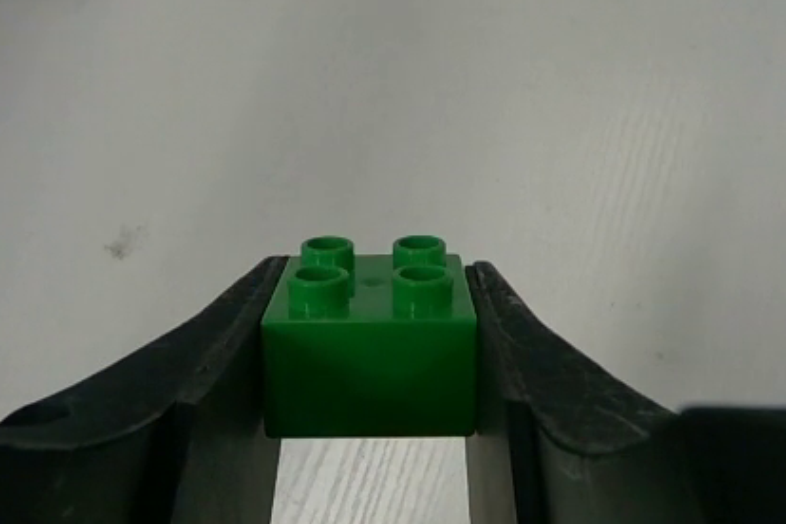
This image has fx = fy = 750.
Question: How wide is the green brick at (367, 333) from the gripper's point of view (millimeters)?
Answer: about 30 millimeters

